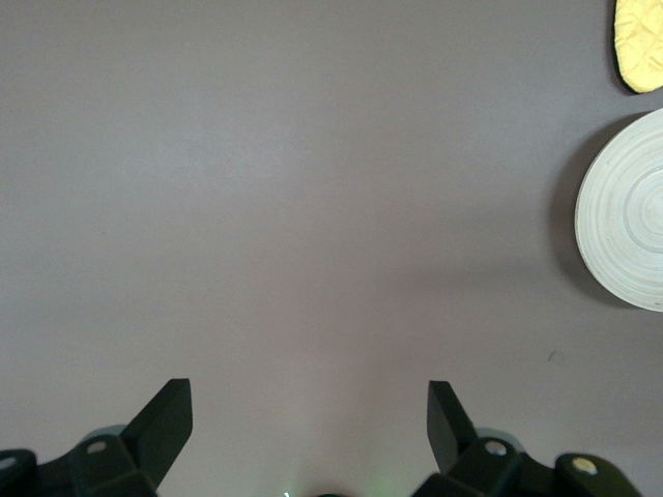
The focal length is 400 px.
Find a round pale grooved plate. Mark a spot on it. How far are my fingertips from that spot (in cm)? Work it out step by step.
Where the fingertips would meet: at (309, 404), depth ≈ 16.4 cm
Round pale grooved plate: at (620, 199), depth ≈ 58.9 cm
Ahead = object depth - fingertip depth = 58.9 - 16.4 = 42.5 cm
Right of the fingertips ≈ 43.2 cm
Down from the fingertips ≈ -14.2 cm
Total distance = √(ahead² + right² + down²) = √(42.5² + 43.2² + (-14.2)²) = 62.2 cm
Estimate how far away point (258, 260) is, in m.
0.644
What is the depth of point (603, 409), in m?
0.670
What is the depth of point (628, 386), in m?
0.661
